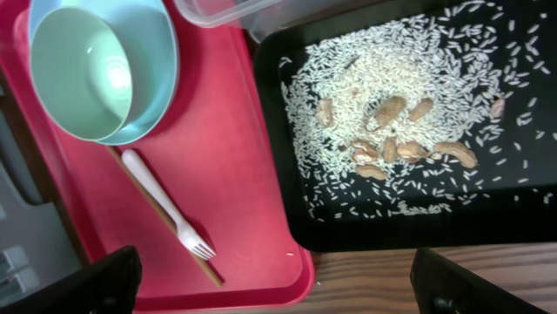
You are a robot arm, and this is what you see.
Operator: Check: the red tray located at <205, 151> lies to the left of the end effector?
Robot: Yes.
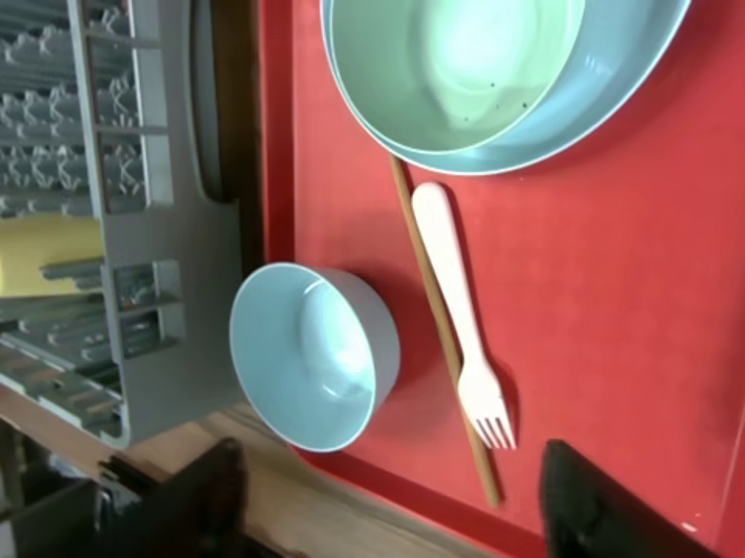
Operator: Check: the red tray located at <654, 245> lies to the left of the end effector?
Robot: No.
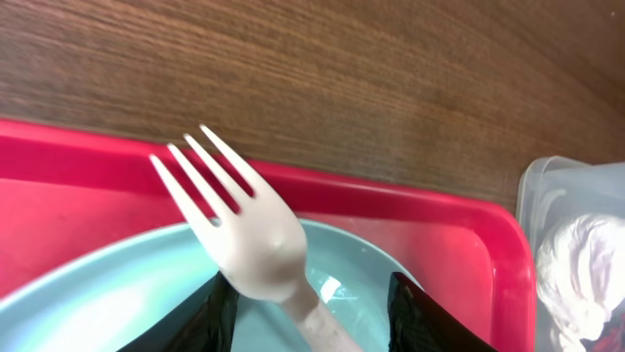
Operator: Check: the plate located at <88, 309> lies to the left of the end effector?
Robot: Yes.
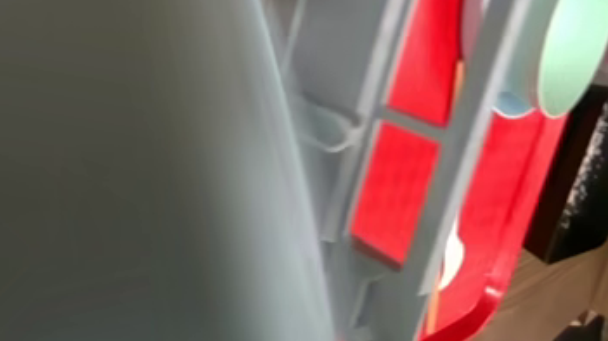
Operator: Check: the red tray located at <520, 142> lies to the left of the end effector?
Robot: No.
